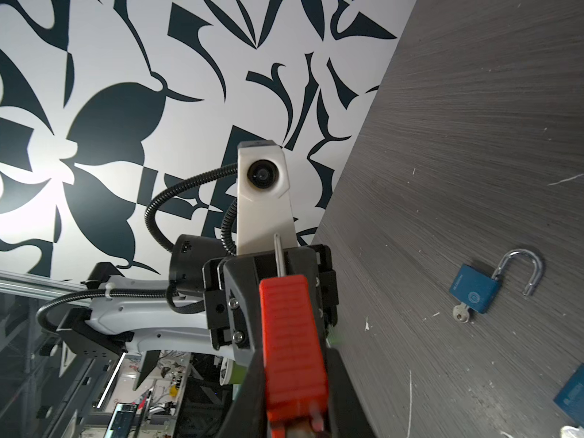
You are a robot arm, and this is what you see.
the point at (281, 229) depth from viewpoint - 184 mm
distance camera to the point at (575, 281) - 193 mm
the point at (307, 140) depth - 663 mm
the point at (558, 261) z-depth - 205 mm
